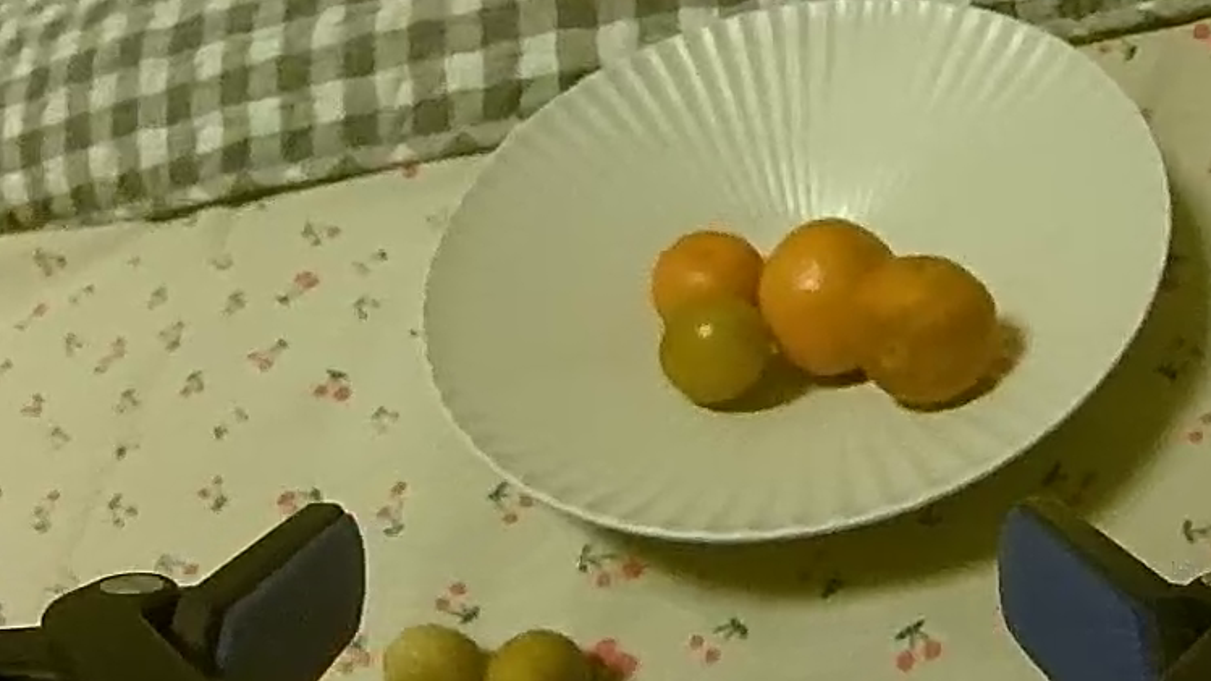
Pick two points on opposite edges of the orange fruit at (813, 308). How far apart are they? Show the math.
True size ≈ 4.1 cm
Opposite edges: (798, 366), (837, 219)
Apparent size = √((837 - 798)² + (366 - 219)²) = 152 px
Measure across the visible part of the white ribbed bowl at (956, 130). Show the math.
True size ≈ 20.8 cm
Opposite edges: (430, 372), (1162, 170)
Apparent size = √((1162 - 430)² + (372 - 170)²) = 759 px
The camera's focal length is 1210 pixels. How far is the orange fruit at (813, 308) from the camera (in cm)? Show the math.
Distance from the camera = focal length · true size / apparent size = 1210 · 4.1 / 152 = 32.6 cm
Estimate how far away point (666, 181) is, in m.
0.394
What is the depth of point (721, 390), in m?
0.320
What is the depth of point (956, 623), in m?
0.267
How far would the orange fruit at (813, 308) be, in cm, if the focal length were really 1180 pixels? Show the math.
Distance from the camera = focal length · true size / apparent size = 1180 · 4.1 / 152 = 31.8 cm
